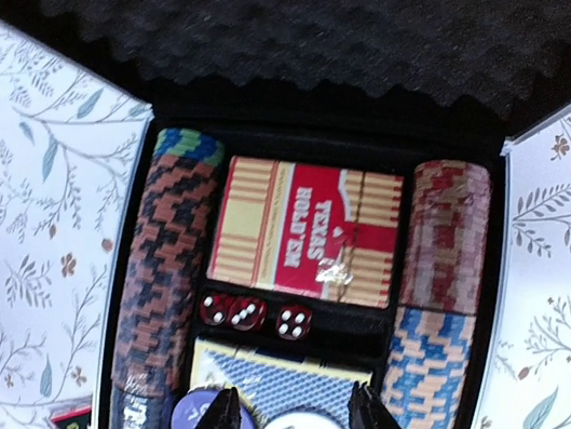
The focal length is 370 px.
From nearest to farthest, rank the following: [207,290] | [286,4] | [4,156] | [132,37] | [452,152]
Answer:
[286,4]
[132,37]
[452,152]
[207,290]
[4,156]

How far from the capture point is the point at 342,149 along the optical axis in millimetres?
174

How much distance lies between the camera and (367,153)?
0.17m

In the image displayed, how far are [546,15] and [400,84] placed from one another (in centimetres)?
8.8

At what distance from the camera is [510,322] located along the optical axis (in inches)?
6.89

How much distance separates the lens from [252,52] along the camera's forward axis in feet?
0.47

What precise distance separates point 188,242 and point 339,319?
0.09m

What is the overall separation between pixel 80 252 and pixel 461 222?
236 millimetres

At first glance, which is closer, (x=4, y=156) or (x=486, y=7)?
(x=486, y=7)

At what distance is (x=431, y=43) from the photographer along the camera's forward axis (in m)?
0.11

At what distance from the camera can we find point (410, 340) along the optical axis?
14.8 centimetres

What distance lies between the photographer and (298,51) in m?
0.14

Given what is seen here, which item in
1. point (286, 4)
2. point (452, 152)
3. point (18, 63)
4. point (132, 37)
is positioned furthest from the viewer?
point (18, 63)

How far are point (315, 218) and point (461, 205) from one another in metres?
0.07

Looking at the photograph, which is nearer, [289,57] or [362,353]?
[289,57]

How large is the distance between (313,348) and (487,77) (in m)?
0.15

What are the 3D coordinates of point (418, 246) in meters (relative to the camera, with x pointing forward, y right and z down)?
(0.159, 0.060, 0.015)

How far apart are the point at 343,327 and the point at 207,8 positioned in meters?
0.15

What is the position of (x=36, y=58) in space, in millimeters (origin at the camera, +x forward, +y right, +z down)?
(284, -246, -153)

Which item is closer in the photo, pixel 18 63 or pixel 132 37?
pixel 132 37

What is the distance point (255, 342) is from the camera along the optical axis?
0.18 metres

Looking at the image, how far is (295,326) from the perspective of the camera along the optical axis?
0.579ft

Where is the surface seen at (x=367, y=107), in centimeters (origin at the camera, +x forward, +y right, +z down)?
(16.8, 3.9, -5.1)
